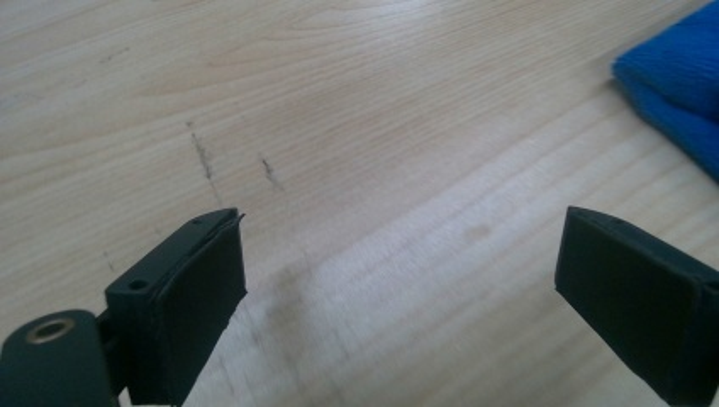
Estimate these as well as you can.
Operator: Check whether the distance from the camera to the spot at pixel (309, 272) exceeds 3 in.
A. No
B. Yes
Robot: B
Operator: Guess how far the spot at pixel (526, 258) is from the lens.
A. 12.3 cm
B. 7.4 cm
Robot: A
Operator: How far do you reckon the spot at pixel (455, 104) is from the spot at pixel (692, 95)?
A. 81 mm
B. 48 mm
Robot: A
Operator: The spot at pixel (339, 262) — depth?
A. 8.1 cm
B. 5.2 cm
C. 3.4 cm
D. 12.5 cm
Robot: D
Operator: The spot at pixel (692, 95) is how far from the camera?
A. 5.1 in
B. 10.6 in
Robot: A
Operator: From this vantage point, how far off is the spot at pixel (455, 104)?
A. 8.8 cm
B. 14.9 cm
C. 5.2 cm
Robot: B
